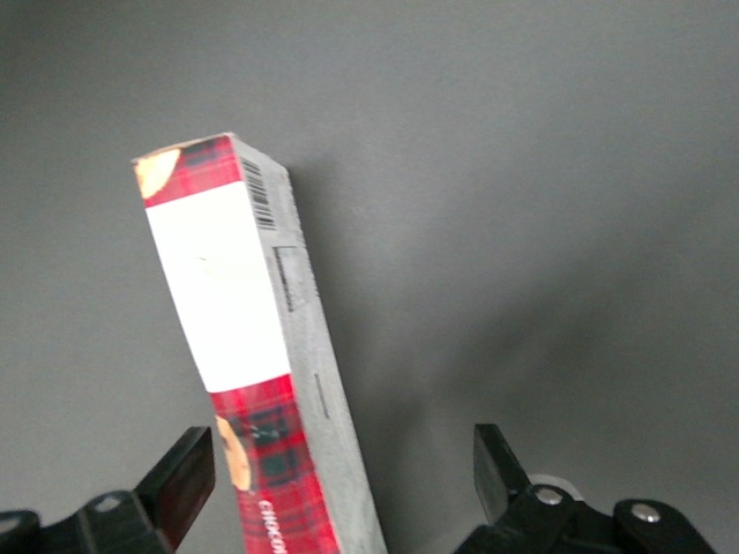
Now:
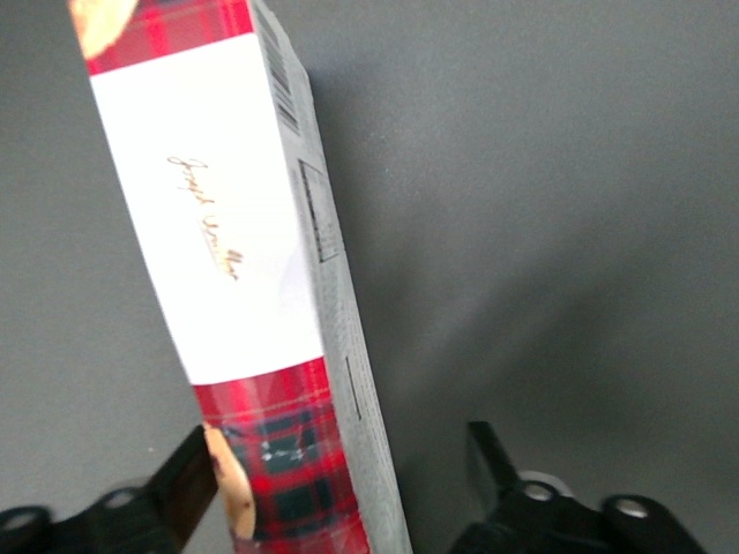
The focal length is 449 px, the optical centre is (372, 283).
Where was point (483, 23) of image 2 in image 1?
[410, 131]
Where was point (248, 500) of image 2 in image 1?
[245, 464]
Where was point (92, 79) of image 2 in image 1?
[147, 209]
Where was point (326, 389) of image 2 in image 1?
[291, 393]
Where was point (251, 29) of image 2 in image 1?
[239, 179]
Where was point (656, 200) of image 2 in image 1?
[543, 252]
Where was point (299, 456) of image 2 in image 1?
[276, 435]
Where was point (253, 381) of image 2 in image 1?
[246, 389]
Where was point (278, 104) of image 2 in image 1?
[258, 217]
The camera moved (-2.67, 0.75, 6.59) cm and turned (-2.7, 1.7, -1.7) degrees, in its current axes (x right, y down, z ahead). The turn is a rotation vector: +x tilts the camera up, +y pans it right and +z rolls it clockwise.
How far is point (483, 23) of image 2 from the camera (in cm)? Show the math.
In image 1: (410, 131)
Lens distortion: small
Without the rotation = (410, 131) rotated by (2.7, -1.7, 1.7) degrees = (402, 108)
Disparity in y = 108 - 23 = 85 px
Pixels from centre = 108 - 283 = -175 px
Depth = (focal length * move down - pixels from centre * move ahead) / disparity = (449 * 0.75 - (-175) * 6.59) / 85 = (336.75 - (-1153.25)) / 85 = 1490 / 85 = 17.5 cm
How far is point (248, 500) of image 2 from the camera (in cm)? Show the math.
In image 1: (245, 464)
Lens distortion: small
Without the rotation = (245, 464) rotated by (2.7, -1.7, 1.7) degrees = (228, 437)
Disparity in y = 437 - 500 = -63 px
Pixels from centre = 437 - 283 = 154 px
Depth = (focal length * move down - pixels from centre * move ahead) / disparity = (449 * 0.75 - 154 * 6.59) / (-63) = (336.75 - 1014.86) / (-63) = -678.11 / (-63) = 10.8 cm
